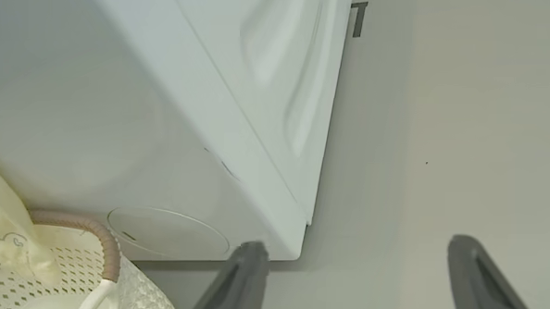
- the point at <338, 271> depth (from camera): 45 cm.
- the point at <346, 236> range from camera: 47 cm.
- the point at <152, 202> z-depth: 40 cm.
- the point at <426, 155> observed depth: 50 cm.
- sensor-to-point at <275, 105> distance: 42 cm.
- more distant of the point at <316, 120> / the point at <284, 159>: The point at <316, 120>.
- dist the point at <316, 120> to the point at <426, 155>: 13 cm.
